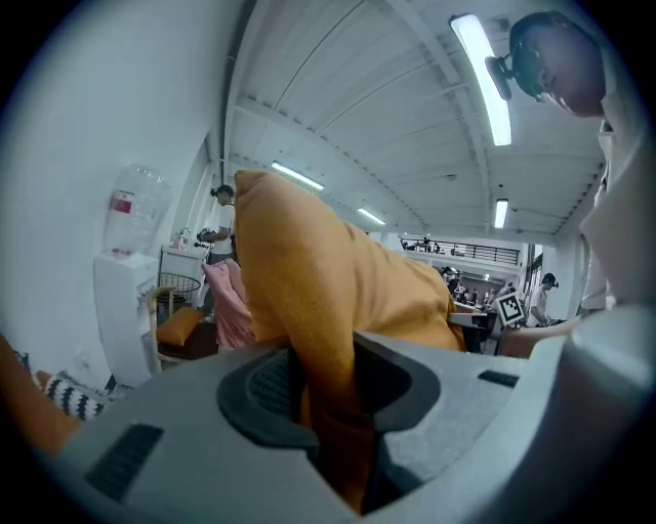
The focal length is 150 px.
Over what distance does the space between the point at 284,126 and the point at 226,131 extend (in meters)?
1.120

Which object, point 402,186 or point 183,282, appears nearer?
point 183,282

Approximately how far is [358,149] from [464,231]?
155.07 inches

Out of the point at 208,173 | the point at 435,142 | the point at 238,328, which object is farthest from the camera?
the point at 208,173

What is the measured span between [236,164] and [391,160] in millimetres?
3440

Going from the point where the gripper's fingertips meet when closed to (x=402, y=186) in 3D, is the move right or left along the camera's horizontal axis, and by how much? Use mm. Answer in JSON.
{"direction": "right", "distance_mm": 1622}

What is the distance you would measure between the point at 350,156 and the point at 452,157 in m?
1.702

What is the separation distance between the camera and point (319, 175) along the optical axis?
3.467 m

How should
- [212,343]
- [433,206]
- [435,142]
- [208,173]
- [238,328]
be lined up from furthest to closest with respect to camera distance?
[433,206] > [208,173] > [435,142] > [238,328] > [212,343]

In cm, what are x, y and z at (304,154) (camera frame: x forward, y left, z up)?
(268.7, 44.2, 202.7)

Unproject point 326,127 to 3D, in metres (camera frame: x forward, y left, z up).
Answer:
(1.886, 0.015, 1.920)

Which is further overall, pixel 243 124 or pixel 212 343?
pixel 243 124

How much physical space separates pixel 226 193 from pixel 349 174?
102.57 inches

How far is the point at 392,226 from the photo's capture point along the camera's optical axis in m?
4.983

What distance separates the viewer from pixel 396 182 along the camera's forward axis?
2.943 metres

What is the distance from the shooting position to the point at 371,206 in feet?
15.012

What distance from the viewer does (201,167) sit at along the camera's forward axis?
7.618 feet

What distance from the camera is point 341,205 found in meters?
5.101

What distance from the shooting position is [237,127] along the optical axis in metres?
2.019

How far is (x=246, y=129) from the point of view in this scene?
2.087 m

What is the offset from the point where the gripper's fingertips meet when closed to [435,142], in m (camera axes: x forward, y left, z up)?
(1.467, -1.472, 1.632)

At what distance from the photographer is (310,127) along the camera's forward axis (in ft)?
6.379

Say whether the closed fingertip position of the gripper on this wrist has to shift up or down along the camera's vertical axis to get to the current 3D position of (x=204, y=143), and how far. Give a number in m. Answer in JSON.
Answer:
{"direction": "up", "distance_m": 2.056}

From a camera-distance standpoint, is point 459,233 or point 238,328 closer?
point 238,328

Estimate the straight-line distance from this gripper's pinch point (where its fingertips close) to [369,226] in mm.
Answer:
5738

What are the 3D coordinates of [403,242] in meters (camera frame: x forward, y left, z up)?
(5.077, -2.654, 0.526)

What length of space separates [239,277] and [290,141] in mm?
2518
